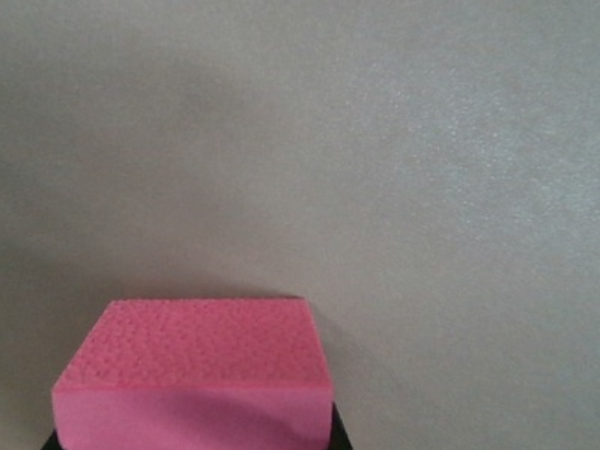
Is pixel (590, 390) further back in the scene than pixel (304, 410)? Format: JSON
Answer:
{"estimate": true}
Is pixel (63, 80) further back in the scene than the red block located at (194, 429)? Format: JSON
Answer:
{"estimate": true}
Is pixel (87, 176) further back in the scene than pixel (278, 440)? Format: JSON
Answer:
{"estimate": true}
